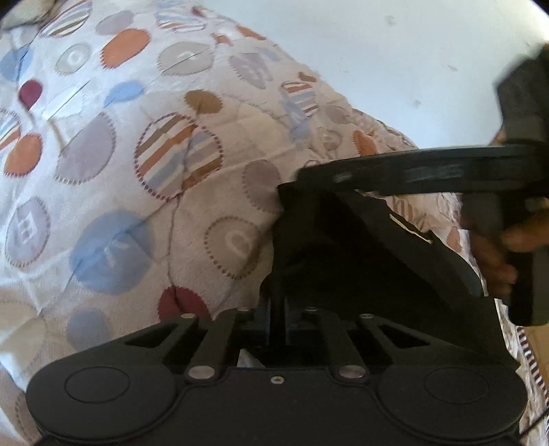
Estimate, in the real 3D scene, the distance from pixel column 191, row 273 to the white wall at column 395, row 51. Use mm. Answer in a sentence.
The distance separating pixel column 191, row 273 and the white wall at column 395, row 51 is roughly 1388 millimeters.
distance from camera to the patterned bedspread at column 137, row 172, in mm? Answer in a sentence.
From the lens, the patterned bedspread at column 137, row 172 is about 168 millimeters away.
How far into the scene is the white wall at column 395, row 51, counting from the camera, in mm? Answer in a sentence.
Seen from the camera, the white wall at column 395, row 51 lies at a depth of 935 millimeters.
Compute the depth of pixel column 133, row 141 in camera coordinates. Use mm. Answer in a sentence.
Looking through the camera, pixel column 133, row 141 is about 173 millimeters away.
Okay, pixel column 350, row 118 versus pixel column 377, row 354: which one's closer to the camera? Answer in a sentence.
Of the two, pixel column 350, row 118 and pixel column 377, row 354, the one nearest the camera is pixel column 377, row 354.
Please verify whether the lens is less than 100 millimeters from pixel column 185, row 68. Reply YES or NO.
NO.
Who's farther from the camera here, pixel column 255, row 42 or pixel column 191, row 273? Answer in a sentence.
Of the pair pixel column 255, row 42 and pixel column 191, row 273, the one farther out is pixel column 255, row 42.
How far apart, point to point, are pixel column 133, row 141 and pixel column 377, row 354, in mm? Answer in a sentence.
The distance of pixel column 133, row 141 from pixel column 377, row 354 is about 212 millimeters.
